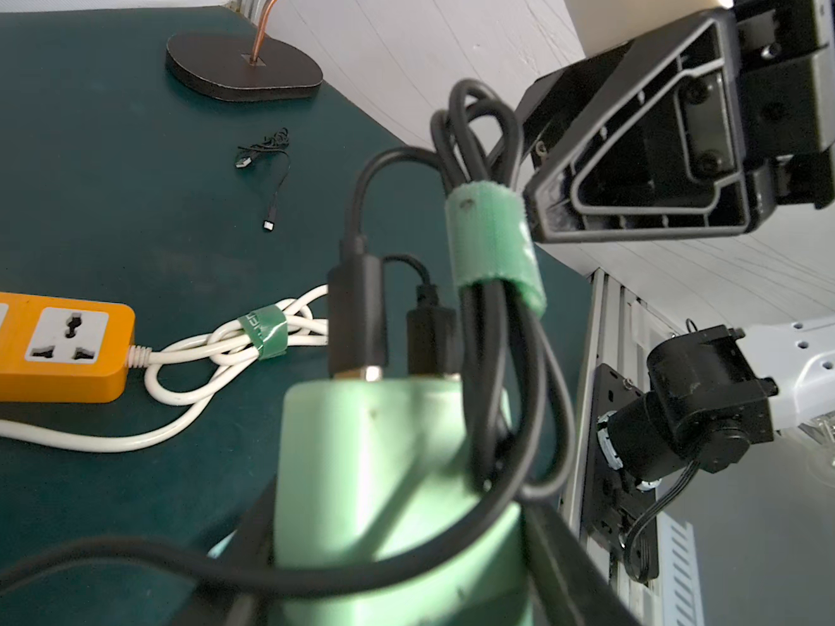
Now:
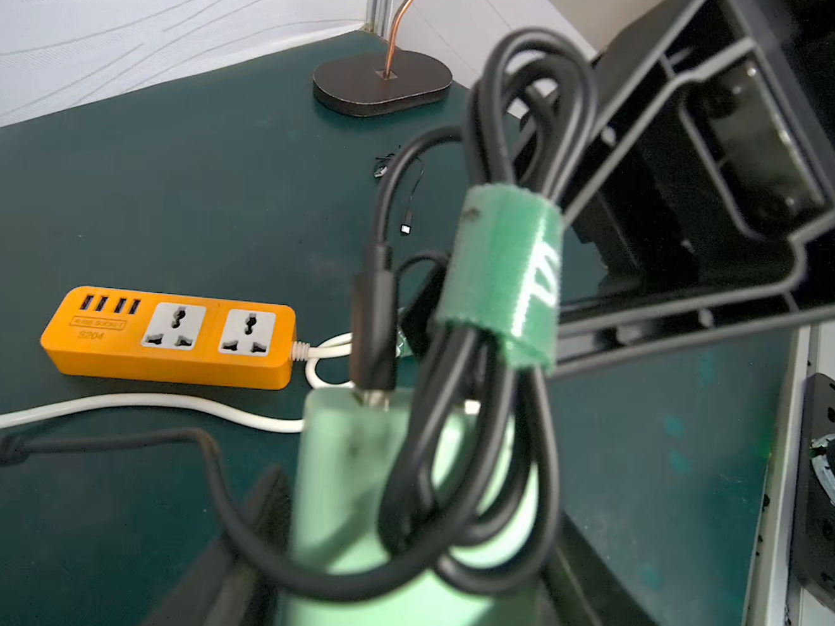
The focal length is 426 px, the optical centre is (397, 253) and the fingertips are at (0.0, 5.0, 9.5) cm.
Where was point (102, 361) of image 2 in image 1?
out of view
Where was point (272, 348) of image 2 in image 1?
[103, 353]
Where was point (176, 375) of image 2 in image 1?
out of view
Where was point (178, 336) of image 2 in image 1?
out of view
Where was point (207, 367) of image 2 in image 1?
[7, 380]
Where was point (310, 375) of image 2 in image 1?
[151, 383]
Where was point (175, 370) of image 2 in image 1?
out of view
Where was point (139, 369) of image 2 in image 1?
out of view
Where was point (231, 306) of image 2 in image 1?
[46, 303]
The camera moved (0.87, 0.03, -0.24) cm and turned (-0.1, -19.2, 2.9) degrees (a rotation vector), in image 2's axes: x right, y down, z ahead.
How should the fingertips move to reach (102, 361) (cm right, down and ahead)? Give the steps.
In image 1: out of view, so can't triangulate
Depth by eye ~ 27.5 cm
Right of the camera ~ -19.1 cm
Down from the camera ~ 6.5 cm
From the fingertips = (right, down, depth) - fingertips = (-19.1, 6.5, 27.5) - (0.0, 5.0, 9.5) = (-19.1, 1.5, 18.0) cm
Between the fingers? no
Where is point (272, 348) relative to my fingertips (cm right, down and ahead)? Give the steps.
In image 1: (103, 353)
Lens distortion: small, but non-square pixels can throw off triangulation
Depth by eye ~ 28.9 cm
Right of the camera ~ -8.5 cm
Down from the camera ~ 6.0 cm
From the fingertips = (right, down, depth) - fingertips = (-8.5, 6.0, 28.9) - (0.0, 5.0, 9.5) = (-8.5, 1.0, 19.4) cm
Between the fingers? no
